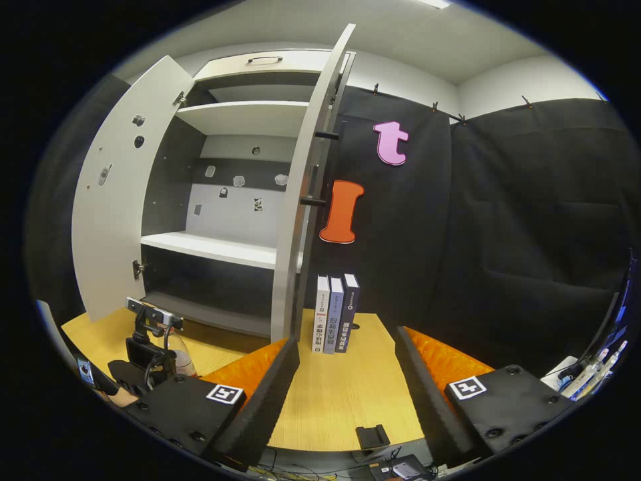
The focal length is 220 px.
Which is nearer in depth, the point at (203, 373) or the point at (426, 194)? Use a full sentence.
Of the point at (203, 373) and the point at (426, 194), the camera is closer to the point at (203, 373).
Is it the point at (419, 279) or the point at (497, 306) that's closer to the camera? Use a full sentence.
Between the point at (419, 279) and the point at (497, 306), the one closer to the camera is the point at (497, 306).
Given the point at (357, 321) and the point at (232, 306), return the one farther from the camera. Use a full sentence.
Of the pair the point at (357, 321) and the point at (232, 306), the one farther out is the point at (357, 321).
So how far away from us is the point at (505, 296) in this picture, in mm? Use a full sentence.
From the lens, the point at (505, 296) is about 654 mm away.
